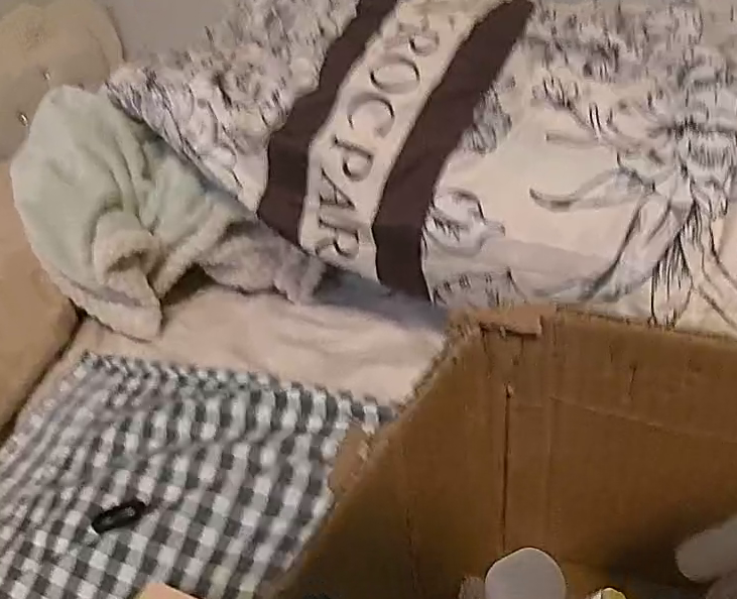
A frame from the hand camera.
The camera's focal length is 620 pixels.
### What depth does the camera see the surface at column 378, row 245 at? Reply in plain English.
It's 433 mm away.

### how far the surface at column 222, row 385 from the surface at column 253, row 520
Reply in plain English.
I'd say 145 mm.

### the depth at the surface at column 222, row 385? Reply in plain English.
Estimated at 466 mm.

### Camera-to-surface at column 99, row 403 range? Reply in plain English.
It's roughly 463 mm from the lens.

